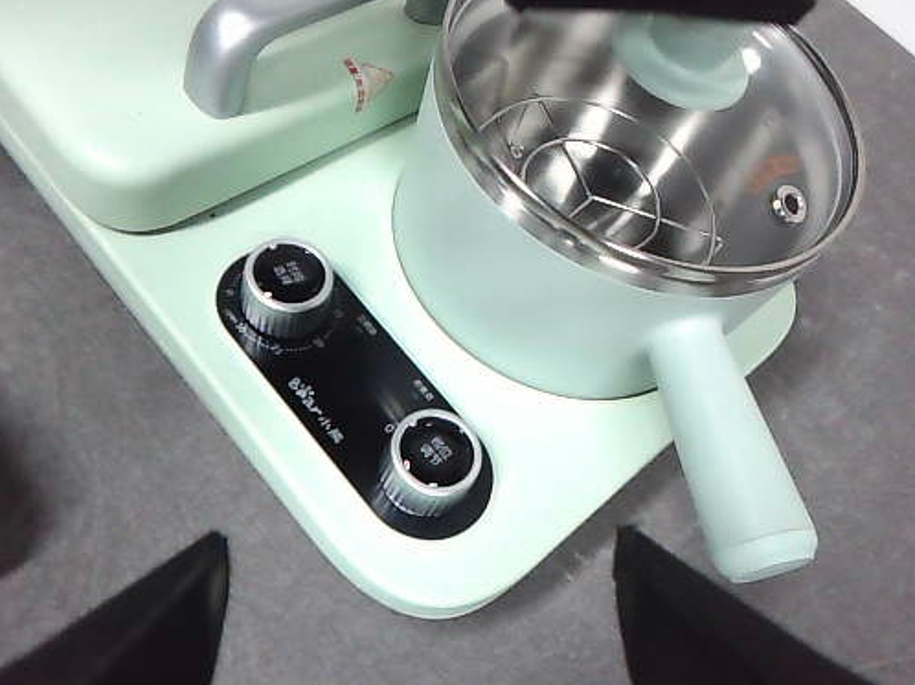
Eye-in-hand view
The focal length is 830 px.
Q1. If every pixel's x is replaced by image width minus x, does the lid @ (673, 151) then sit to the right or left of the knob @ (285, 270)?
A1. Left

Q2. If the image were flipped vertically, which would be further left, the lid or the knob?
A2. The knob

